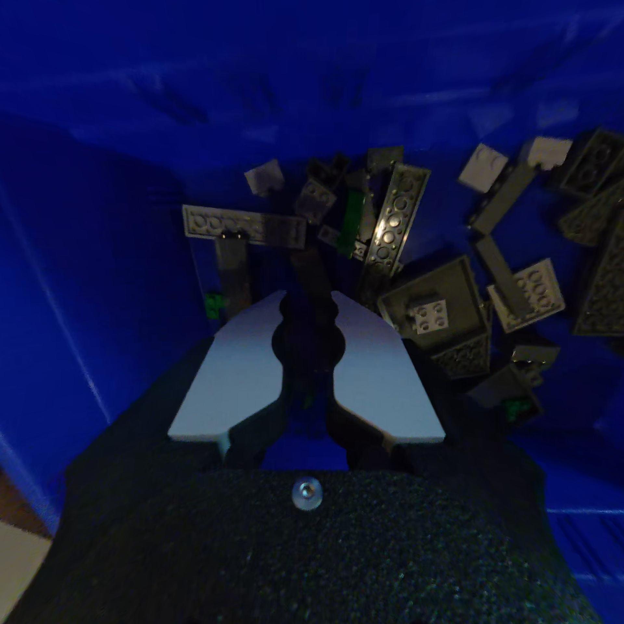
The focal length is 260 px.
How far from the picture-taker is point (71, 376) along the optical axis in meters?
0.088

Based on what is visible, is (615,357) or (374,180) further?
(615,357)

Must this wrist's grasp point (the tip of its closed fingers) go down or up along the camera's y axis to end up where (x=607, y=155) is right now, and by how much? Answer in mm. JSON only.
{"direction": "up", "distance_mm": 58}

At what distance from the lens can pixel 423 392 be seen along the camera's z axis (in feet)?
0.243

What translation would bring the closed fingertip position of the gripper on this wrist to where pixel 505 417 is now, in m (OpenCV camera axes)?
(0.130, 0.079, 0.029)

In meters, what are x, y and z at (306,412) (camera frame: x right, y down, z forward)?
(-0.004, 0.073, 0.190)

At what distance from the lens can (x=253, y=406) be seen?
0.069 metres

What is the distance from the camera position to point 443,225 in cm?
13.7

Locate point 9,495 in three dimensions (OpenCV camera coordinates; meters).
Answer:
(-0.184, 0.112, 0.160)

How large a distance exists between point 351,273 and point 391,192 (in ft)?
0.148

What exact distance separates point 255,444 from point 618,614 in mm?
182

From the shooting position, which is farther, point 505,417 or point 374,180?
point 505,417

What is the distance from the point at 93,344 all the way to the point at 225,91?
94 millimetres

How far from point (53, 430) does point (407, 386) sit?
11.1 centimetres

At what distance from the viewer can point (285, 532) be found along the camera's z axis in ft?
0.144

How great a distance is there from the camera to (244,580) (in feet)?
0.129

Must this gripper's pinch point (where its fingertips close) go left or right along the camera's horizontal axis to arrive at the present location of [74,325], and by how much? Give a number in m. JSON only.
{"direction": "left", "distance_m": 0.079}

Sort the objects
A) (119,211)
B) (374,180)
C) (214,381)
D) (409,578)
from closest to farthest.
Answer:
(409,578) < (214,381) < (119,211) < (374,180)

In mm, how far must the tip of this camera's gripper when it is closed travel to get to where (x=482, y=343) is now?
106

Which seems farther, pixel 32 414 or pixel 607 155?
pixel 607 155

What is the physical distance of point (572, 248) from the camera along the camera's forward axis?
0.138 meters

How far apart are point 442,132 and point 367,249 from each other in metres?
0.055

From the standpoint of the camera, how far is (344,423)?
0.234 ft

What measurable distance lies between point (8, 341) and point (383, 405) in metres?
0.105

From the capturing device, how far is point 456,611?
37 mm

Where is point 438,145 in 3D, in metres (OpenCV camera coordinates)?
(0.058, -0.077, 0.120)

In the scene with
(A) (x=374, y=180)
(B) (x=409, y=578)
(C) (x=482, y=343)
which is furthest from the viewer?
(C) (x=482, y=343)
